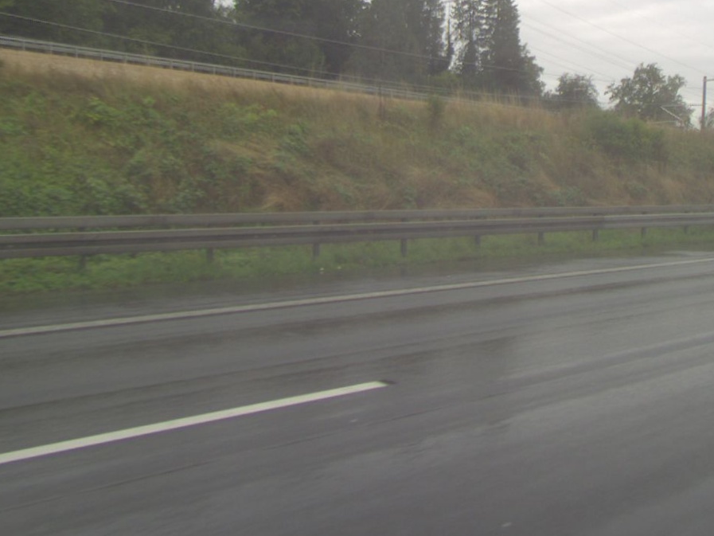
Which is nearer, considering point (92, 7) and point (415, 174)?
point (415, 174)

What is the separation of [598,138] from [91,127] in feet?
58.9

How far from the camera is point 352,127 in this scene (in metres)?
22.0

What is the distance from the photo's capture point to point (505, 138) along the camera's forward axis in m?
24.5

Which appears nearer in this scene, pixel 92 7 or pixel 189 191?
pixel 189 191

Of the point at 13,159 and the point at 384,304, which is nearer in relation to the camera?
the point at 384,304

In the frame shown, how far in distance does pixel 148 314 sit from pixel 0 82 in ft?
36.7

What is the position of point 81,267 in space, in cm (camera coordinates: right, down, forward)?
(-394, -3, 1189)

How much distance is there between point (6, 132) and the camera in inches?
635

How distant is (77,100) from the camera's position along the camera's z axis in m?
18.1

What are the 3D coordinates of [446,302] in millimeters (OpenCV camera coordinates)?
(1101, 392, 9573)

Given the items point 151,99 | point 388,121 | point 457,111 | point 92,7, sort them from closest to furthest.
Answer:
1. point 151,99
2. point 388,121
3. point 457,111
4. point 92,7

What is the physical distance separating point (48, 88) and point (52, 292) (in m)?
8.36

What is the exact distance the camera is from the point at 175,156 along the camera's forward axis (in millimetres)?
16799

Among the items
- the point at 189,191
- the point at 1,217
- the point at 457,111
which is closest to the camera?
the point at 1,217

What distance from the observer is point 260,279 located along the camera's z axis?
13.0m

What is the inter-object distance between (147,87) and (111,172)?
17.3 ft

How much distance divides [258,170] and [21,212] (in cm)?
516

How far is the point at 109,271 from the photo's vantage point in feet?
39.1

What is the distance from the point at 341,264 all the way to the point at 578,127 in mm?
17911

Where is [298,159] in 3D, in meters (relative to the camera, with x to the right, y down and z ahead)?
(-1.35, -2.47, 18.74)

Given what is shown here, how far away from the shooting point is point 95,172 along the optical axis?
1538 cm

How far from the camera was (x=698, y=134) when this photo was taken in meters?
34.6
